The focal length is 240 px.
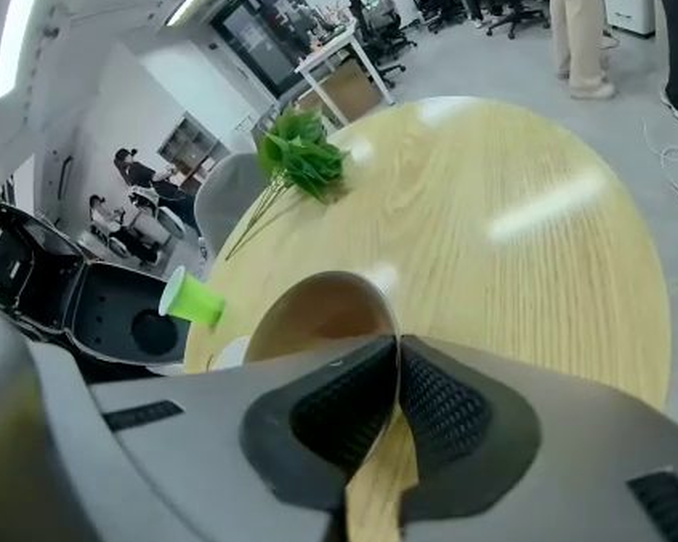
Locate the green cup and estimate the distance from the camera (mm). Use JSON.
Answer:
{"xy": [189, 297], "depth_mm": 334}

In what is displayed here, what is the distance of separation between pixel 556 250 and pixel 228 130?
4.322 metres

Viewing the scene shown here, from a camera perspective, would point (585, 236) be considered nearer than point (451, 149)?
Yes

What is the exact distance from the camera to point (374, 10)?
2.063m

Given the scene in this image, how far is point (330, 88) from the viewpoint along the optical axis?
1904 mm

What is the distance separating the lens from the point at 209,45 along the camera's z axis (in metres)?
3.303

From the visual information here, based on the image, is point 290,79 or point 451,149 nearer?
point 451,149

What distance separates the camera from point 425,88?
168.0 cm

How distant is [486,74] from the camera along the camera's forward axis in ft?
4.102

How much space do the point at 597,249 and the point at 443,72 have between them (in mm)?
2518

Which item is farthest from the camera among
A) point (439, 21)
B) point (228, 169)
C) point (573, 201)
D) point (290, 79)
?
point (290, 79)

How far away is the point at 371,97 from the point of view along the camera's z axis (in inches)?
77.78

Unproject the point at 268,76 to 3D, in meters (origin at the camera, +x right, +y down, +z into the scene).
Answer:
(-1.826, -4.166, 4.361)

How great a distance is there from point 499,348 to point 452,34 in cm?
381.6

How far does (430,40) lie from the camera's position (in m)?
2.232

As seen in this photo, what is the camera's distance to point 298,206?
1.190ft

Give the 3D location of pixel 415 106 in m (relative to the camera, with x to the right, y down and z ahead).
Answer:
(0.106, -0.243, 0.290)

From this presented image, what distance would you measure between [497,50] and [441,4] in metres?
1.988

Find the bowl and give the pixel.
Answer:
(321,311)
